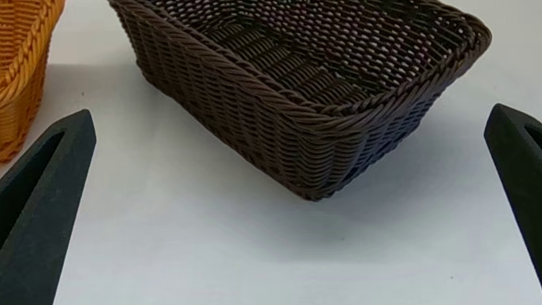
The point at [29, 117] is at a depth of 0.386 m.
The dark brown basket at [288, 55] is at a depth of 0.475 m.
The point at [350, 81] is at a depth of 0.447 m.
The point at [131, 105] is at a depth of 0.426 m.
